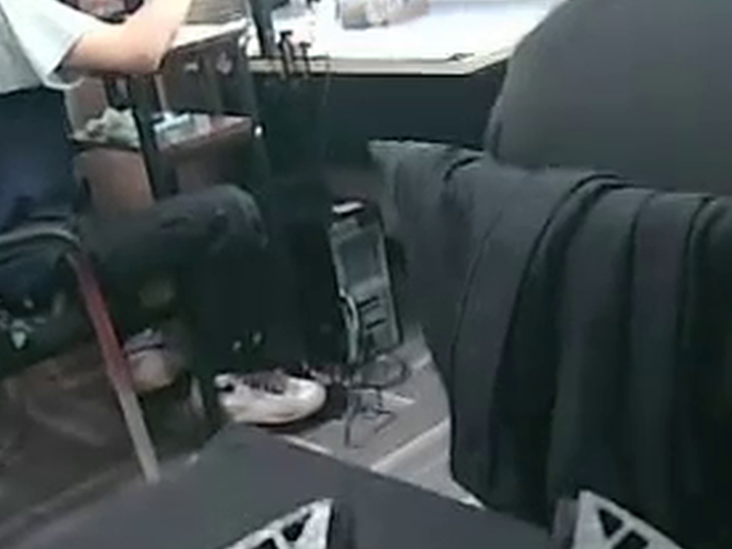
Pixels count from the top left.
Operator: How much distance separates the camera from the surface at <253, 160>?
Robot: 7.1 feet
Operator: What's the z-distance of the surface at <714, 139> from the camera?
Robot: 2.4 feet
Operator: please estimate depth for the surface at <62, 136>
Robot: 6.6 feet
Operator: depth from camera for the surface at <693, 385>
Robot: 2.2 feet
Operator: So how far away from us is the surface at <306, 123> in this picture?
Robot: 7.2 feet
